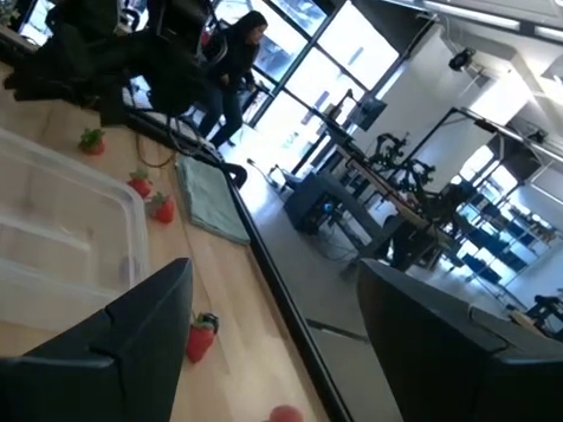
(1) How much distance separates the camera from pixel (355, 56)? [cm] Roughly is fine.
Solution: 438 cm.
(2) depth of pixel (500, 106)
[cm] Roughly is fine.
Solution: 456 cm.
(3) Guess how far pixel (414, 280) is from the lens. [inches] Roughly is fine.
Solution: 4 in.
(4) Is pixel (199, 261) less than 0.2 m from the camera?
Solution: No.
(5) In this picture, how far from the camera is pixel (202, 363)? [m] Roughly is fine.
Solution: 0.38 m.
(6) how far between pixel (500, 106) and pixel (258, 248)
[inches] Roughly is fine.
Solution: 189 in.
